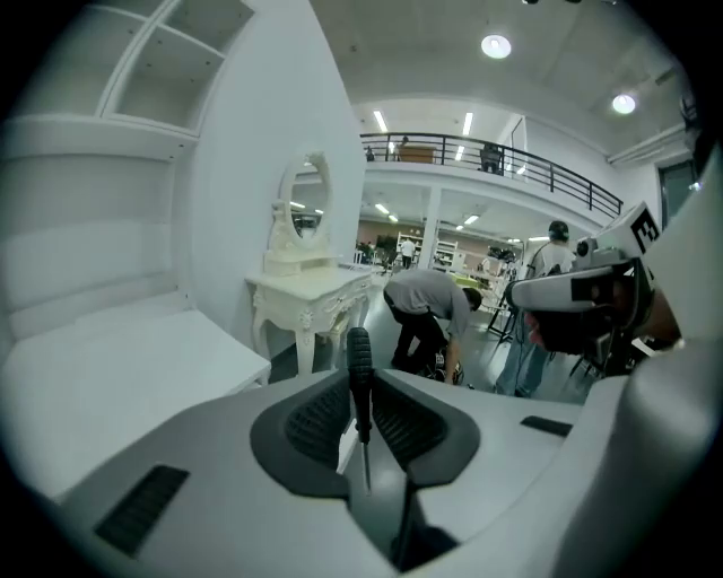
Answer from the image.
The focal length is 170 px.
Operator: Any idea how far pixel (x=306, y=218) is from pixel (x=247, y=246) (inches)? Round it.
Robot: 22 in.
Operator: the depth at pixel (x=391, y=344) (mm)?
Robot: 1840 mm.
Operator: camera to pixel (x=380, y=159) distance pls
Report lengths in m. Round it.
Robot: 3.52 m.
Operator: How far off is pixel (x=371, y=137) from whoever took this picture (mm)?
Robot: 3405 mm.
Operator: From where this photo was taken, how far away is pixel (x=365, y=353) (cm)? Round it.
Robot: 11 cm.
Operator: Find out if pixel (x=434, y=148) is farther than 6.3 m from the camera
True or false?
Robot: False.
